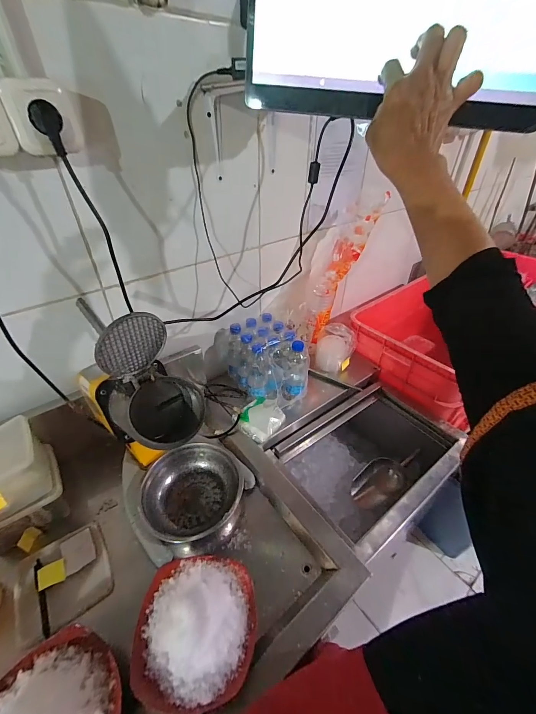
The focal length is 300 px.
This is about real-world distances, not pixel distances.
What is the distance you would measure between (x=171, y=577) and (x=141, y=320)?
0.410 m

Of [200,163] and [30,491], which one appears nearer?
[30,491]

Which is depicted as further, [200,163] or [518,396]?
[200,163]

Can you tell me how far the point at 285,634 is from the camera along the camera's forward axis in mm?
473

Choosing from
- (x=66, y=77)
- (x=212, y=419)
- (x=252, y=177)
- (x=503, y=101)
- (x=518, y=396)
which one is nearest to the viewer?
(x=518, y=396)

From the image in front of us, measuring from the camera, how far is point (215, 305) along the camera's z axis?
0.812 metres

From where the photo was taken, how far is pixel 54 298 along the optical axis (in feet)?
1.839

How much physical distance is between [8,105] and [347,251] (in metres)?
0.699

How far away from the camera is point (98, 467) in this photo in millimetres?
787

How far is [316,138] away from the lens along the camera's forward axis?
75.2 centimetres

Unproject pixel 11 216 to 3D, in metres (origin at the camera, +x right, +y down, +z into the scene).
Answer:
(-0.399, -0.219, 0.471)

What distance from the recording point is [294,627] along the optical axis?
48.0 centimetres

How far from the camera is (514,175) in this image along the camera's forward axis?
5.840ft

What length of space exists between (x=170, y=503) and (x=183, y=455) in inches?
3.95

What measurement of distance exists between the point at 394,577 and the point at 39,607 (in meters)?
1.218

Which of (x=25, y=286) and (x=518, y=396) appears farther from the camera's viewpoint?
(x=25, y=286)

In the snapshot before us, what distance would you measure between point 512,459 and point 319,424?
0.651 m

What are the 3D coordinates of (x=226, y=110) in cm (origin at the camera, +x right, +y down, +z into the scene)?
(-8.1, -48.4, 59.4)

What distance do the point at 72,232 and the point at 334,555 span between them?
0.747 meters

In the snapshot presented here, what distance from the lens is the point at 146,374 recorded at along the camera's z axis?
477mm

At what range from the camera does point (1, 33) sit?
0.380 meters

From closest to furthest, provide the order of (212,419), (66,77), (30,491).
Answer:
(66,77) → (30,491) → (212,419)

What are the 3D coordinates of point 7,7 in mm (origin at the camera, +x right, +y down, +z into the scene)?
(-328, -441, 382)
